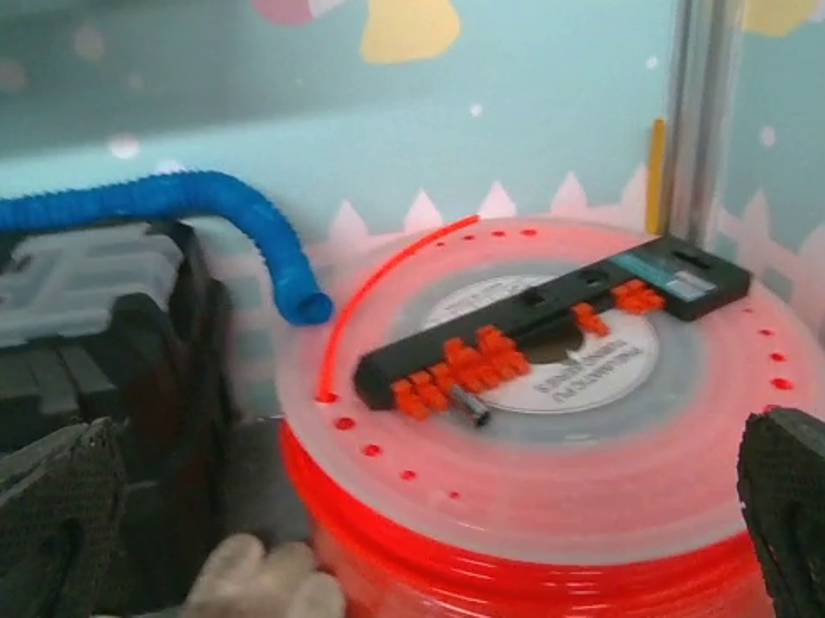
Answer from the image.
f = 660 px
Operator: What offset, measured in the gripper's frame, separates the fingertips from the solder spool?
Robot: 7.0 centimeters to the right; 15.7 centimeters down; 11.9 centimeters forward.
